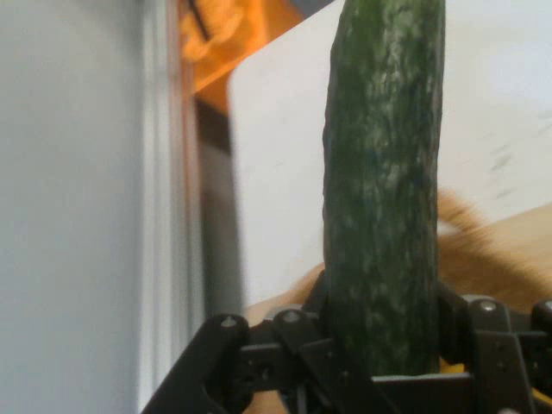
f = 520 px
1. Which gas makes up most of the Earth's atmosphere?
Nitrogen
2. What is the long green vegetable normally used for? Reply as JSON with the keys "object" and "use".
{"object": "cucumber", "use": "eating, often sliced in salads or sandwiches"}
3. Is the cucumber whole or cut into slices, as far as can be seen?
Not sliced
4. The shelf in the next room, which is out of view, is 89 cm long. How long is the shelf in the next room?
89 cm
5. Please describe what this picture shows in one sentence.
A black gripper is around the lower end of a dark green cucumber, with a white surface and a patch of light brown behind it and a plain grey area on the left.
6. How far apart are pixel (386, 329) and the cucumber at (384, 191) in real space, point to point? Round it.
Around 4cm, point to point.
